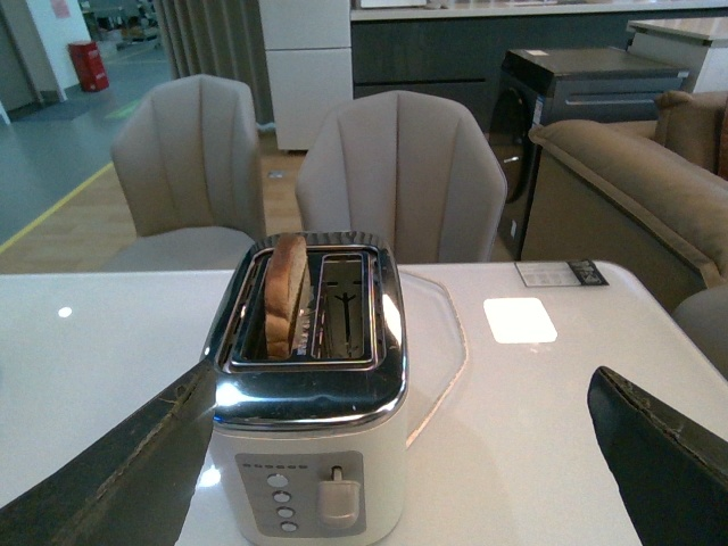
Camera-to-pixel (x=465, y=499) range?
Answer: It's roughly 17.0 inches from the lens.
From the camera's point of view, is pixel (x=430, y=154) or pixel (x=106, y=482) farther away?
Answer: The farther one is pixel (x=430, y=154).
depth of pixel (x=150, y=464)
Answer: It's roughly 2.9 inches from the lens.
